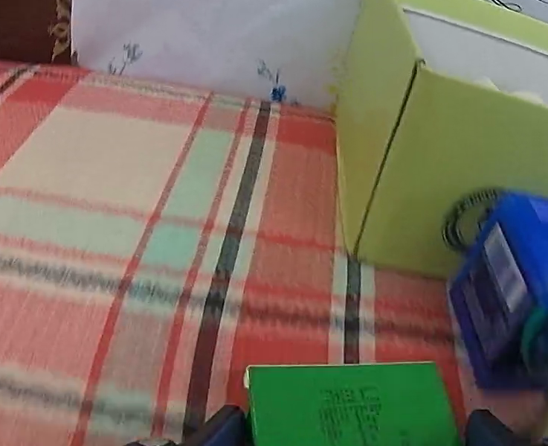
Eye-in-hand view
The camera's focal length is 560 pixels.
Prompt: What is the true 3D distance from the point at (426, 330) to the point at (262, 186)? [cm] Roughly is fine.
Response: 10 cm

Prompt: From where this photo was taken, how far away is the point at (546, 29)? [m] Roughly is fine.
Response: 0.30 m

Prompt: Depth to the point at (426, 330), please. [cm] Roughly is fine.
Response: 21 cm

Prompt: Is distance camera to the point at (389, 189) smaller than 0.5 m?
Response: Yep

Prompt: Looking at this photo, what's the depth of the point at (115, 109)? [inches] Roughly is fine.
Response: 12 in

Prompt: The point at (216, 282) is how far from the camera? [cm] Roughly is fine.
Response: 21 cm

